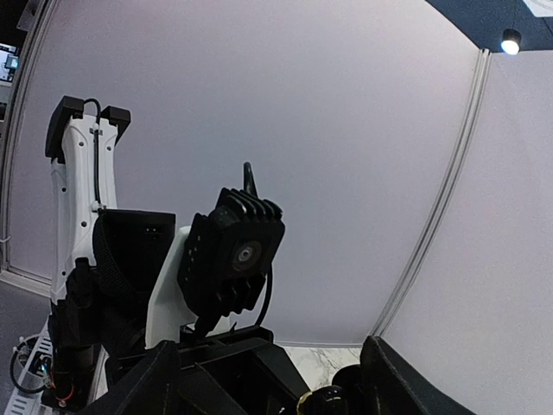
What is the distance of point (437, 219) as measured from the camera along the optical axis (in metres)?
0.749

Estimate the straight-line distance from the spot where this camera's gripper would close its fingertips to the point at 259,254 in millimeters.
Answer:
44

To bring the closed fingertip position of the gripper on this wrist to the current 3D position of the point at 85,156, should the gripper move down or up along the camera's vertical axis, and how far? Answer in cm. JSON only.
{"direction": "up", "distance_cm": 10.4}

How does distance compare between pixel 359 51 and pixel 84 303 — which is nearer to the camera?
pixel 84 303

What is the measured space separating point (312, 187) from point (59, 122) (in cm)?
49.4

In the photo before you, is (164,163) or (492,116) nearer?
(164,163)

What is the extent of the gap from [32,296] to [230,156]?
1.674 ft

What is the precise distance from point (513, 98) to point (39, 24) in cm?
109.0

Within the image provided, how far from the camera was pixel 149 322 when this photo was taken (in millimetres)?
130

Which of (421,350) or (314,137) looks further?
(421,350)

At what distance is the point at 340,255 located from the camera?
0.709 m

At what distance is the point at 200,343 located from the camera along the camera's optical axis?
140 millimetres

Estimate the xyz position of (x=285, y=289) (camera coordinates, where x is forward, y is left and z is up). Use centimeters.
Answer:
(69.4, -4.0, -19.9)

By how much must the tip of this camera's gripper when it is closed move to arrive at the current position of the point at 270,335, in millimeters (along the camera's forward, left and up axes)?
(78, 1, -27)

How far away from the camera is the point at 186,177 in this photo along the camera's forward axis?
1.823 ft

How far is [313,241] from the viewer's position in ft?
2.215

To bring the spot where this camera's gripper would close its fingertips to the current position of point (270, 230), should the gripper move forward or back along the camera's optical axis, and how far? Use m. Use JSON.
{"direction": "forward", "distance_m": 0.029}

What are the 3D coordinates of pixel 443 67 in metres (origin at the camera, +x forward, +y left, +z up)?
(0.637, -0.463, 0.367)

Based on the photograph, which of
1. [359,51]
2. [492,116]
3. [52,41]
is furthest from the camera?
[492,116]

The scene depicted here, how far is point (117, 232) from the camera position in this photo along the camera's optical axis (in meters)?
0.177

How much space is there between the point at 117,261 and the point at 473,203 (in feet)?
2.603

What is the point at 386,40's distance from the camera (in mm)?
577

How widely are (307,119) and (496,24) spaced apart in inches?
103.36

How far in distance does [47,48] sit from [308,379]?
0.854m

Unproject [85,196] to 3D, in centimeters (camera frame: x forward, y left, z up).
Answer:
(26.0, 18.4, 0.9)

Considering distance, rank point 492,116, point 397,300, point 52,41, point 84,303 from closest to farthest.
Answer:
point 84,303, point 52,41, point 492,116, point 397,300

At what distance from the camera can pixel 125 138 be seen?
503mm
